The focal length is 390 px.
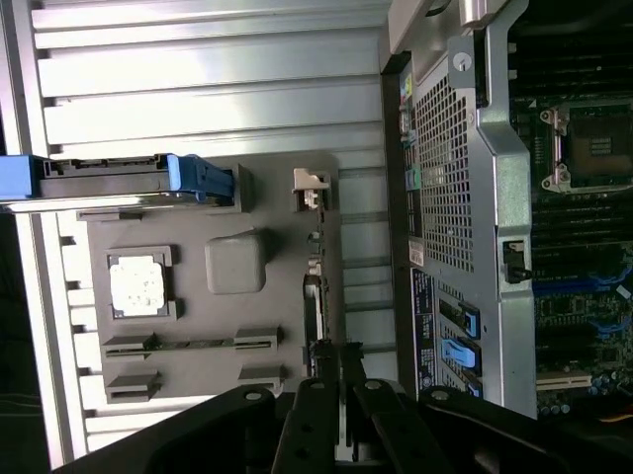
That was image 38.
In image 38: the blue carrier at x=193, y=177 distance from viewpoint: 189 millimetres
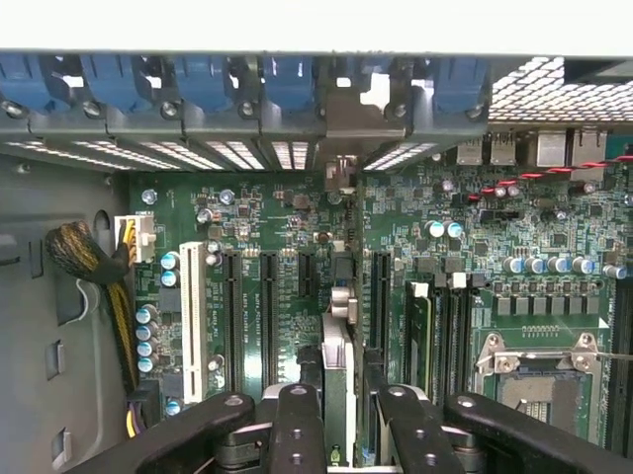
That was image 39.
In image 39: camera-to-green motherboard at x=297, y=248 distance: 216 millimetres
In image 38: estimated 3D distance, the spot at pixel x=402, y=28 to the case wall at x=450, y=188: 110 millimetres
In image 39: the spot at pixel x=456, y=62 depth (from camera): 87 millimetres
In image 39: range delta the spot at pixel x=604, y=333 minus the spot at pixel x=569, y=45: 163 millimetres
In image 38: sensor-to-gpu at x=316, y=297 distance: 266 millimetres
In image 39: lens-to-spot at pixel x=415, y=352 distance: 206 millimetres
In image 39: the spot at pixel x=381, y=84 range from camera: 104 millimetres
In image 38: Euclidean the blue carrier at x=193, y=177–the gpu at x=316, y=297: 120 millimetres
